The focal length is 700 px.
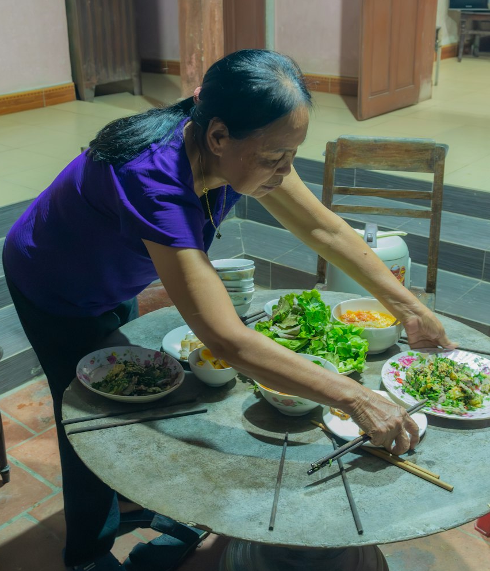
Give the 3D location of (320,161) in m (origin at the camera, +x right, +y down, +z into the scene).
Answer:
(0.56, -0.92, 5.19)

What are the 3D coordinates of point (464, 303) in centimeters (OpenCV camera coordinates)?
(122, 10, 388)

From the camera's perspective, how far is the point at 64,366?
2069mm

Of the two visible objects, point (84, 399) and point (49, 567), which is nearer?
point (84, 399)

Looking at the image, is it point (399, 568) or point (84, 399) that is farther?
point (399, 568)

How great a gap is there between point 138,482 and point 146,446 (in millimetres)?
125

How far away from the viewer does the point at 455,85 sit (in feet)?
25.8

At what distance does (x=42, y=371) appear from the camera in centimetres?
362

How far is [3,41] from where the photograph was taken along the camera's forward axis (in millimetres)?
6382

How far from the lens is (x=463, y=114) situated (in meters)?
6.51

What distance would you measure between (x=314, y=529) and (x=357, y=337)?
0.63m

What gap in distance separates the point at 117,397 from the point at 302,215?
754 millimetres

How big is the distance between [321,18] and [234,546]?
6310 millimetres

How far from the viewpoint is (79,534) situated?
7.34 feet

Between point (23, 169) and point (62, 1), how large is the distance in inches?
101

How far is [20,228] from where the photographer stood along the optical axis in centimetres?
195

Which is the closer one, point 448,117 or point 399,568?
point 399,568

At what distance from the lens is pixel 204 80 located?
159 cm

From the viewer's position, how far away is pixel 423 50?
682cm

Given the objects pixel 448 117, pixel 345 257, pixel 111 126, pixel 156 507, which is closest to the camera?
pixel 156 507

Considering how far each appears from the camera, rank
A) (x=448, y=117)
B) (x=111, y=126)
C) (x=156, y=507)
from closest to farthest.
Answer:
(x=156, y=507), (x=111, y=126), (x=448, y=117)

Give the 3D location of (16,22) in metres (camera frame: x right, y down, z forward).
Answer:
(-2.11, -2.44, 6.44)

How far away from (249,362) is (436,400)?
52cm
